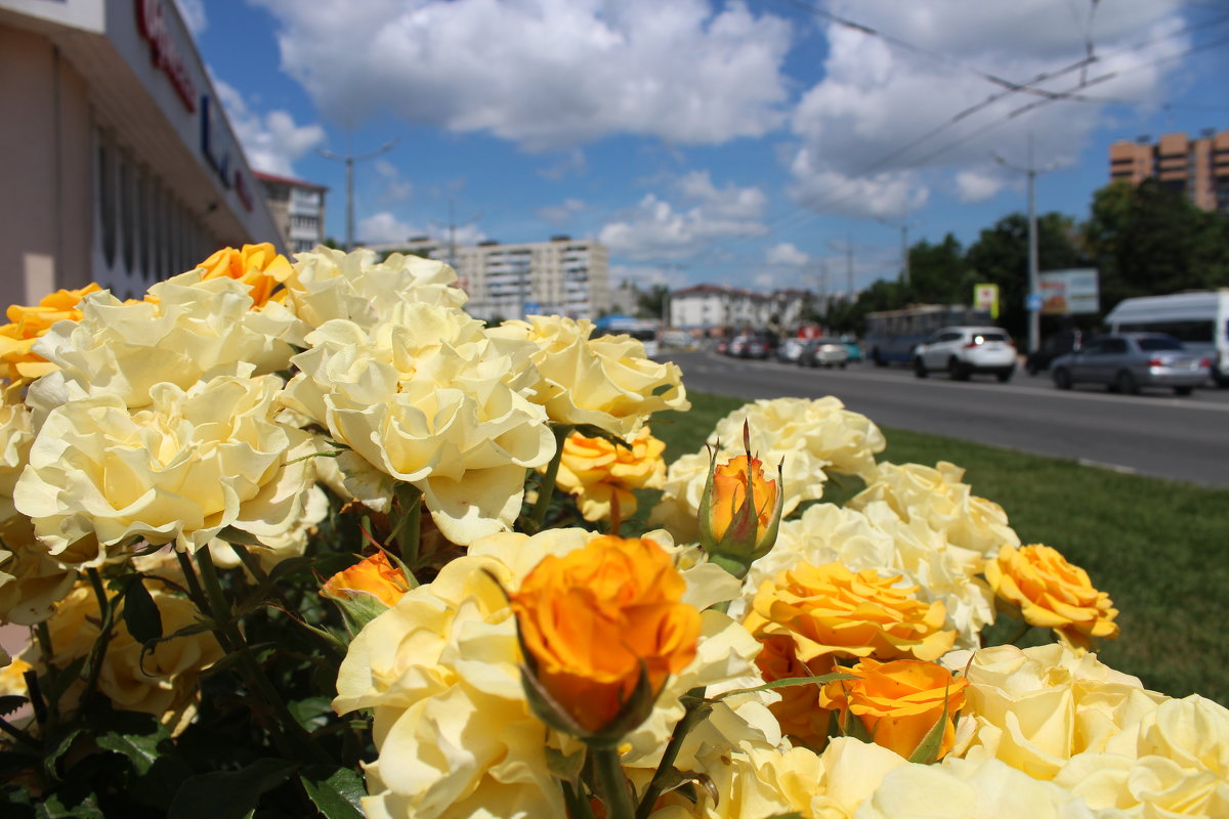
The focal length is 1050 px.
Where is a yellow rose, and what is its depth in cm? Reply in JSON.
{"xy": [164, 469], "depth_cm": 33.1}
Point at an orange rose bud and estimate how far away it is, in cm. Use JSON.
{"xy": [602, 636], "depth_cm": 30.4}
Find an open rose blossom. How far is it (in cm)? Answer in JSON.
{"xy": [835, 632], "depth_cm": 34.5}
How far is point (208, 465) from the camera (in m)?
0.333
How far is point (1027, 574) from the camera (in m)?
0.369
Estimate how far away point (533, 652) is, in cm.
30.4
